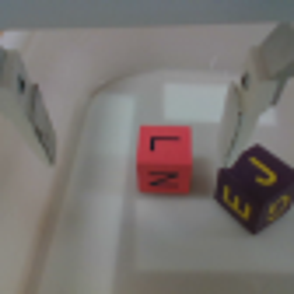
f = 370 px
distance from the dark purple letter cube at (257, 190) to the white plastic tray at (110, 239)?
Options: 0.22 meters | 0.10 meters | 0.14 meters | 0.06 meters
0.10 meters
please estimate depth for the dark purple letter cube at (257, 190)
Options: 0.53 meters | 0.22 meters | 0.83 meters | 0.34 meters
0.22 meters
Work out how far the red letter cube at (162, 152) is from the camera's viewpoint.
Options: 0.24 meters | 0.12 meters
0.24 meters
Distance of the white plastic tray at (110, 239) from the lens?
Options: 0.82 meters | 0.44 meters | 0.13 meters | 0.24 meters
0.24 meters
